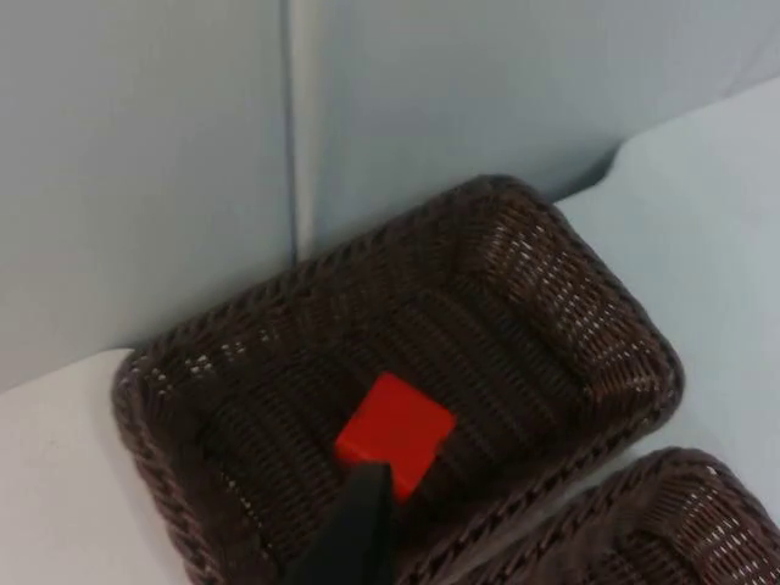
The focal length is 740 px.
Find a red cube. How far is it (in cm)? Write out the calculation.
Position in the image: (395, 434)
Edges: (357, 409), (433, 461)
Size in the image = sqrt((433 - 357)^2 + (461 - 409)^2) = 92 px
Real size: about 5.0 cm
Depth = focal length * real size / size in the image = 740 * 5.0 / 92 = 40.2 cm
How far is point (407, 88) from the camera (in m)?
0.40
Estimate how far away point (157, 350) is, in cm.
40.9
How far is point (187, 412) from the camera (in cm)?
43.6
